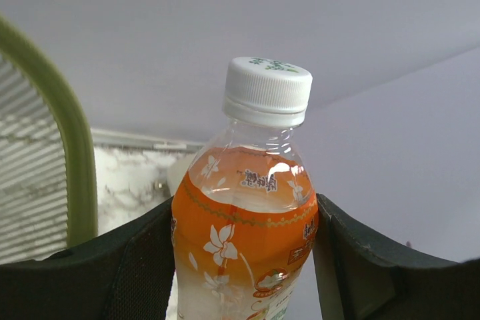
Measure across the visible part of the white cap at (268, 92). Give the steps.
Physical size ≈ 2.9 cm
Edges: (225, 85), (308, 99)
Size in the image = √((308 − 225)² + (99 − 85)²) = 84 px
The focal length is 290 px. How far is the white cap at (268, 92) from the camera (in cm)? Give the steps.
Depth = focal length × physical size ÷ size in the image = 290 × 2.9 ÷ 84 = 10.0 cm
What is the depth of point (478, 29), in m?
0.62
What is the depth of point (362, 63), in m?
0.63
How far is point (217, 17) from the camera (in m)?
0.34
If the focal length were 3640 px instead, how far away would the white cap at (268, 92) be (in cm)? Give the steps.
Depth = focal length × physical size ÷ size in the image = 3640 × 2.9 ÷ 84 = 125.7 cm
